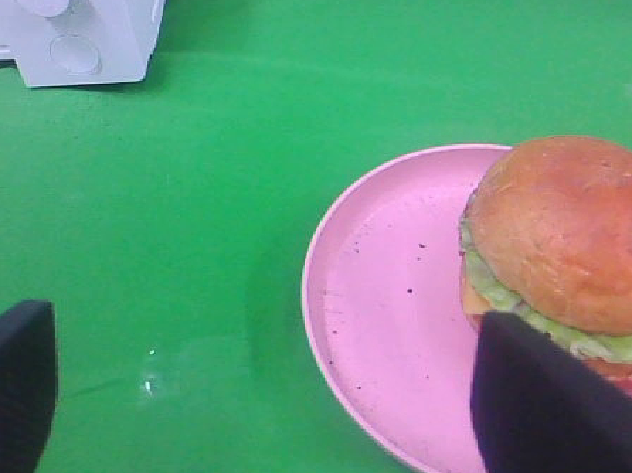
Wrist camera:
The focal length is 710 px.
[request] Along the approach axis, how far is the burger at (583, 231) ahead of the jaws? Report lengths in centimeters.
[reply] 17.8 centimeters
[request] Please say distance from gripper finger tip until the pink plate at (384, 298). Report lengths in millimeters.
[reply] 293 millimeters
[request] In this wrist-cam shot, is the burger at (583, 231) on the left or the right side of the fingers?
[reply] right
